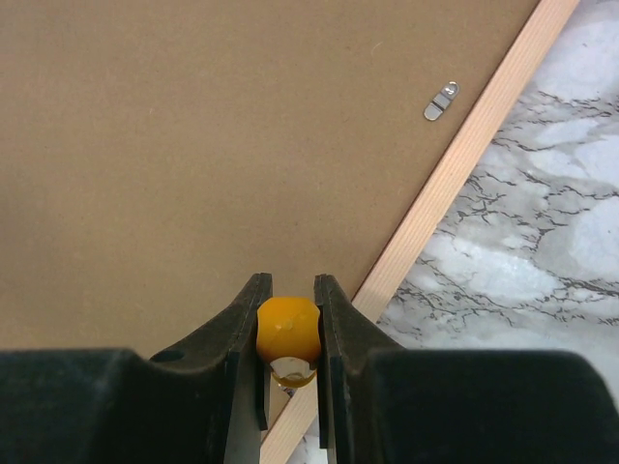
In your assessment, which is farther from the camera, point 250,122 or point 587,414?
point 250,122

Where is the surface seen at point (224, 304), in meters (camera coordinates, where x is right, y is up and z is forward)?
(-0.049, -0.040, 0.213)

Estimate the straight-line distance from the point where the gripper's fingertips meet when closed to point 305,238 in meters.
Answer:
0.060

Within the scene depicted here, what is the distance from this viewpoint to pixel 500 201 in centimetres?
20.0

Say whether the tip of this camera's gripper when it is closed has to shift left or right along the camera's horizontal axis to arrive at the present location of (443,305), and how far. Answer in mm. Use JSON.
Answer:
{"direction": "right", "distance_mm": 77}

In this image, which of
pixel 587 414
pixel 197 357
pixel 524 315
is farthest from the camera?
pixel 524 315

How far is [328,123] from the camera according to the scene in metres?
0.204

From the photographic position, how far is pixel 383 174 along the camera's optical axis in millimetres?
200

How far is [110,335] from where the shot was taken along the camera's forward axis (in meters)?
0.222

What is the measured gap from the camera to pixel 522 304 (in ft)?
0.648

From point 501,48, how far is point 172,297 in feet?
0.725

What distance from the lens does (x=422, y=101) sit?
0.647 ft

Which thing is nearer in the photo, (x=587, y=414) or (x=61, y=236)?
(x=587, y=414)

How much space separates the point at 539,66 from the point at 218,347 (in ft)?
0.703

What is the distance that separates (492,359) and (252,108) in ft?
0.658

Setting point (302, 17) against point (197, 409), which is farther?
point (302, 17)

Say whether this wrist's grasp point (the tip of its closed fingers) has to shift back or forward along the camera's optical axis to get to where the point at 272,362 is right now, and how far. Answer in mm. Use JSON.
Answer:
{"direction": "back", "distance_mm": 82}

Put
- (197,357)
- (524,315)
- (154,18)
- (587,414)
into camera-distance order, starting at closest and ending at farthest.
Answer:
(587,414) → (197,357) → (524,315) → (154,18)

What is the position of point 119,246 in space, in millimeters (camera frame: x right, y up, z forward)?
(-113, -8, 222)

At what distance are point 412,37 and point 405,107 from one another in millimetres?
37

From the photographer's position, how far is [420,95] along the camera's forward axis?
197 mm

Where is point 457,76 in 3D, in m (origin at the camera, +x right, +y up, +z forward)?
(0.075, 0.081, 0.194)

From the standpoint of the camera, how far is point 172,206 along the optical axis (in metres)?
0.217

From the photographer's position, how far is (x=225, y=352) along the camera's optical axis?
74 mm

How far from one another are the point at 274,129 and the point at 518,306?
161 millimetres

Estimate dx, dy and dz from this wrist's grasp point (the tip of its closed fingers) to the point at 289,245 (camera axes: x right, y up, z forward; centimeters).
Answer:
(-0.6, 1.4, 5.8)

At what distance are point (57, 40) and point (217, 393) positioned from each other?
0.892ft
